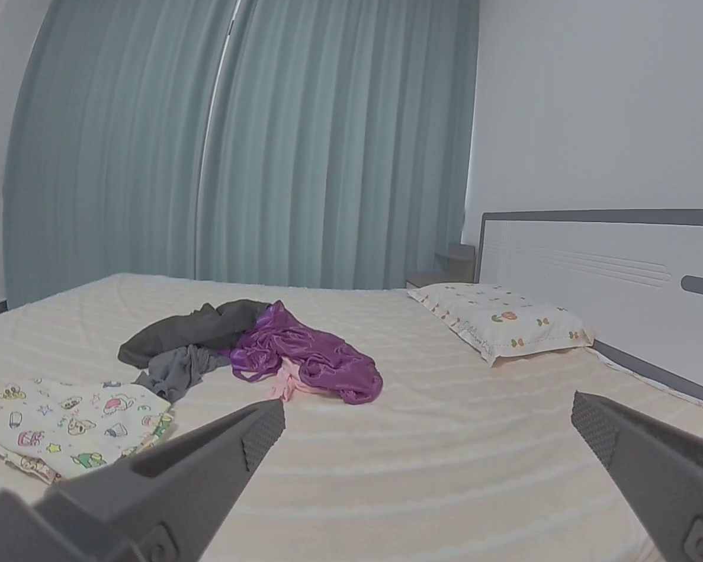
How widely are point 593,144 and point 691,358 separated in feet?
2.589

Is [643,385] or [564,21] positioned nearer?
[643,385]

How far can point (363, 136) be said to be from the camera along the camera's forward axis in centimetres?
172.2

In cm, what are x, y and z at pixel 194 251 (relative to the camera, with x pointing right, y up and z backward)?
(-93.9, 15.9, -177.5)

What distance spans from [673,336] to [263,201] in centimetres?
192.9

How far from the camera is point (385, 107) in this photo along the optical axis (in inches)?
67.34

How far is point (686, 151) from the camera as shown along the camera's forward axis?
0.451 m

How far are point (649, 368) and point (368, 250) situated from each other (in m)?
1.567

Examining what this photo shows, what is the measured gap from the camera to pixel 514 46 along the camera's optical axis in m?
1.245

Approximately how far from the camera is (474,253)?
171.6 centimetres

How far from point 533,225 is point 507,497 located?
3.713 feet

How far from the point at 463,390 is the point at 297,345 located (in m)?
0.370

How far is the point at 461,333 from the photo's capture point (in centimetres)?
91.8

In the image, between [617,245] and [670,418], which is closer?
[670,418]

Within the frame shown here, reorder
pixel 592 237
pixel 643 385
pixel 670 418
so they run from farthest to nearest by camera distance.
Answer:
pixel 592 237 > pixel 643 385 > pixel 670 418

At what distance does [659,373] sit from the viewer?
1.734 ft

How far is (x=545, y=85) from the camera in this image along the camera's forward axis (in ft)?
3.396

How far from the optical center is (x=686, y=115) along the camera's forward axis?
1.407ft

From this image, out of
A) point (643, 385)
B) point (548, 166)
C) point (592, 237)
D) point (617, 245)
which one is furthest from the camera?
point (548, 166)

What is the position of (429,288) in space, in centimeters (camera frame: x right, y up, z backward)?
(34.0, -3.4, -131.6)

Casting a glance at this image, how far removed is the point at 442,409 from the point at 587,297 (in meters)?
0.688

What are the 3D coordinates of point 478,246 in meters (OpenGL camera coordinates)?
(0.747, 0.198, -1.701)
